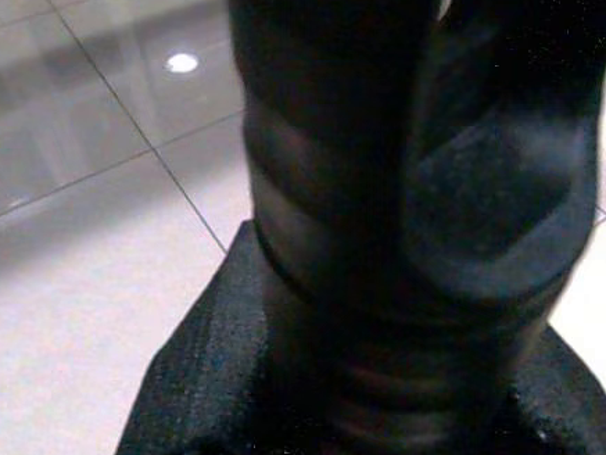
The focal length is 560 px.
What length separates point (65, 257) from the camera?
884mm

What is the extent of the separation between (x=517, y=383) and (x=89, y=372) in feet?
2.650

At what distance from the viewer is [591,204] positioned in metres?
0.059

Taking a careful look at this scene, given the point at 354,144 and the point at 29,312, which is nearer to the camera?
the point at 354,144

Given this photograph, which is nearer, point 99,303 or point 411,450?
point 411,450

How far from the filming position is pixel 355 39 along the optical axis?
0.161 feet

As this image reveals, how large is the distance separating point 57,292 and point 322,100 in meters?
0.887

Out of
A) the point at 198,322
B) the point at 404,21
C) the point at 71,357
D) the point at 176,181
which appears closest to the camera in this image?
the point at 404,21

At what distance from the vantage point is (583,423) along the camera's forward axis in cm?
6.1

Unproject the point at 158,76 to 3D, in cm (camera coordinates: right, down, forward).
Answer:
(-29.1, -30.3, 111.9)

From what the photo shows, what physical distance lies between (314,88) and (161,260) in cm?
85.7

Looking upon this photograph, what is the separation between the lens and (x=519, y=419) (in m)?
0.061

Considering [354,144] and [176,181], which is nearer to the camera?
[354,144]

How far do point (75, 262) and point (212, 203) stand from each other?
23.0 centimetres

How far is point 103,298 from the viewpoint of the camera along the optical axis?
845 millimetres

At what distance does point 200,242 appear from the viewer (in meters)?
0.895

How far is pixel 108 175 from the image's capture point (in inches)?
38.32

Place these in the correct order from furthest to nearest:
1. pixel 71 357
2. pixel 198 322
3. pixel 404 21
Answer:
pixel 71 357, pixel 198 322, pixel 404 21

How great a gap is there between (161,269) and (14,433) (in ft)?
0.918

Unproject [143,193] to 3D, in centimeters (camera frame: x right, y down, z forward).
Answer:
(-26.9, -5.7, 94.9)

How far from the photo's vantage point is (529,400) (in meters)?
0.062

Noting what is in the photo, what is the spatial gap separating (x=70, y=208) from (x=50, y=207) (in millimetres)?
33

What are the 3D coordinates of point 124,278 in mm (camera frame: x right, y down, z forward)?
(-271, 76, 862)
